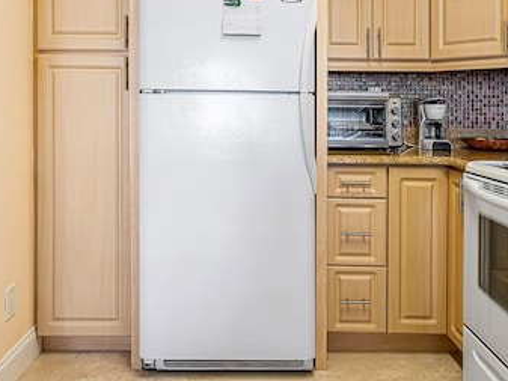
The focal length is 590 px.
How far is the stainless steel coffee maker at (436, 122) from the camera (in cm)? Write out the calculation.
Opposite edges: (435, 98), (435, 153)
Physical size ≈ 27.7 cm
Size in pixels = 153 − 98 = 55 px
Distance = focal length × physical size / size in pixels = 590 × 27.7 / 55 = 297.1 cm
